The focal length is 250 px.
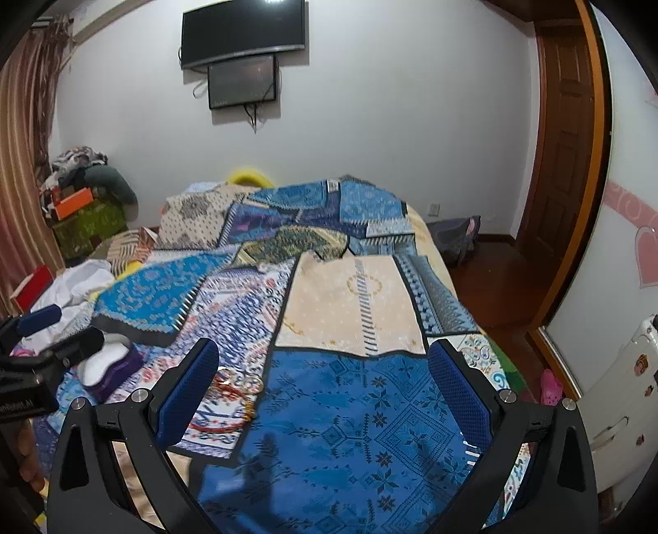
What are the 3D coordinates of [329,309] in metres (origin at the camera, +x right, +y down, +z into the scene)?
(0.011, 0.048, 0.322)

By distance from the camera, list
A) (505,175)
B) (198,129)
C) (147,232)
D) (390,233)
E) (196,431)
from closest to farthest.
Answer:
(196,431)
(390,233)
(147,232)
(198,129)
(505,175)

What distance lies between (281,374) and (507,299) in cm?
158.4

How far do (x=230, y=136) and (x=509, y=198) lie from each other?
210.0 cm

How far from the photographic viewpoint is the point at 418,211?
5.401 feet

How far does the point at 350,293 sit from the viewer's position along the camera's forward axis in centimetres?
35.8

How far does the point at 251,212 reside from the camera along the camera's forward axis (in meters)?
0.722

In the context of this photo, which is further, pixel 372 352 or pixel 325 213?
pixel 325 213

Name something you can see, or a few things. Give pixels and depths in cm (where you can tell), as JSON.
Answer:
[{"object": "wooden door", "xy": [568, 136]}, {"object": "bed", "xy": [350, 296], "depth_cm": 35.4}, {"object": "cluttered stand", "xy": [89, 214]}]

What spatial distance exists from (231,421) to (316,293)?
21.1 cm

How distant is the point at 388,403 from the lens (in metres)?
0.191

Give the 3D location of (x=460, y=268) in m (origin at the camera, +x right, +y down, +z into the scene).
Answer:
(0.948, -0.026, 1.530)

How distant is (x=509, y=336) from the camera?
3.357 ft

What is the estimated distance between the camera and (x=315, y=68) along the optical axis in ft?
3.608

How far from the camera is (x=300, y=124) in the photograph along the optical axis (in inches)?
50.93

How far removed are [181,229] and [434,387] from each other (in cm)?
70.1

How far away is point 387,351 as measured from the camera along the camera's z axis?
0.251 metres

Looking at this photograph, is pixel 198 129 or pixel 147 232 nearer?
pixel 147 232
